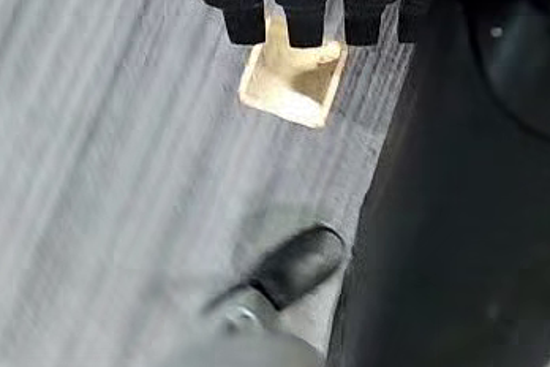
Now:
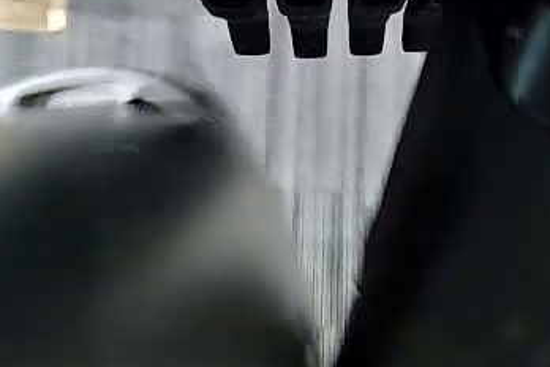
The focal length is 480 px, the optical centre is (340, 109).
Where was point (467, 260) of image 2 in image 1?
on the gripper
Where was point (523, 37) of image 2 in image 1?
on the gripper
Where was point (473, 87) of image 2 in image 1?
on the gripper
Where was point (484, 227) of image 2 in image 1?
on the gripper
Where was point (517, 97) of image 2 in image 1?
on the gripper
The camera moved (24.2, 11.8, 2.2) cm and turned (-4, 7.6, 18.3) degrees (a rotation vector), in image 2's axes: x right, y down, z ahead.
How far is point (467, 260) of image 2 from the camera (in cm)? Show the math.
Match in image 1: it moves with the camera, so can't triangulate
Depth: about 5.6 cm
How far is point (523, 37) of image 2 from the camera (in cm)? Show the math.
Match in image 1: it moves with the camera, so can't triangulate
Depth: about 4.7 cm
